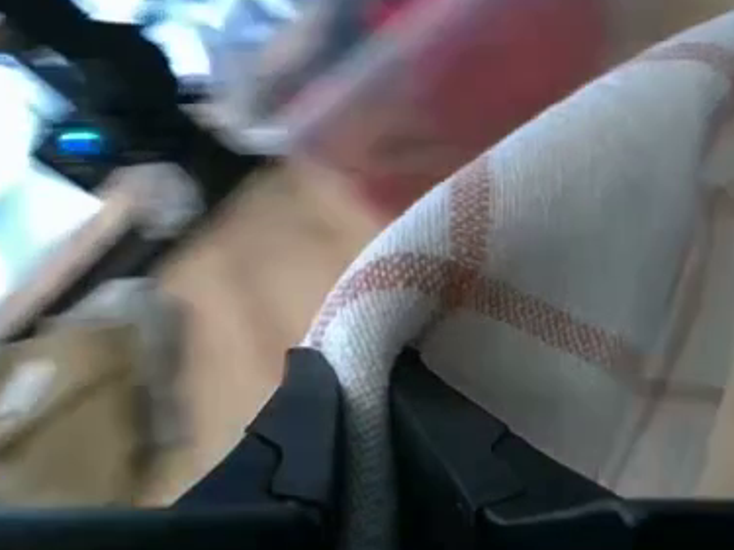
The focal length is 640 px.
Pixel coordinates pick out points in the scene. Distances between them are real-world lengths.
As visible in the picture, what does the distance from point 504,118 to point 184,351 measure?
31.5 centimetres

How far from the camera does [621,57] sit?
43.2 cm

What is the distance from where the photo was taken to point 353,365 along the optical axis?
91mm

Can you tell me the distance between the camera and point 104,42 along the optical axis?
47.9 cm

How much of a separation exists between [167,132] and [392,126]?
244mm

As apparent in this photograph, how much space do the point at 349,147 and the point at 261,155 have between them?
23.4 centimetres

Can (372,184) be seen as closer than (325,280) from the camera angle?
Yes

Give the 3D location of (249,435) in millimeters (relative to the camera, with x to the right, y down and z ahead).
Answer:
(-14, 19, 73)

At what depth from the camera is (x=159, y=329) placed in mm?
514

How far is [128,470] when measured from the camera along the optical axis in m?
0.465

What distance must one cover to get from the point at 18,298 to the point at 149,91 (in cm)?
36.8

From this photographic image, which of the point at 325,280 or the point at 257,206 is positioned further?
the point at 257,206

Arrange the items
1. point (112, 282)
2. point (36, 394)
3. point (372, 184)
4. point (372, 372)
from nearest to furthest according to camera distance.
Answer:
point (372, 372) < point (372, 184) < point (36, 394) < point (112, 282)

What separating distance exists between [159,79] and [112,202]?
23.3 centimetres

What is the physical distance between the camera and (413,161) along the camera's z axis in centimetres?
41.9

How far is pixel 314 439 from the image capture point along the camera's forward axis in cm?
7.3

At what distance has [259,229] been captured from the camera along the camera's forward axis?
0.553 m

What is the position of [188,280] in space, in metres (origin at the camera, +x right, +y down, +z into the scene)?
(-0.165, 0.005, 0.572)

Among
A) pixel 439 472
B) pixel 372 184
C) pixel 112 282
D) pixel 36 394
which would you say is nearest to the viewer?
pixel 439 472

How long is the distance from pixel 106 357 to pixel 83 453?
0.245 ft

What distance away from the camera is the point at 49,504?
462 millimetres

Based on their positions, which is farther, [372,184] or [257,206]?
[257,206]

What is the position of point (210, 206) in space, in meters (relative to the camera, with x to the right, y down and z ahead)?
(-0.152, -0.066, 0.598)
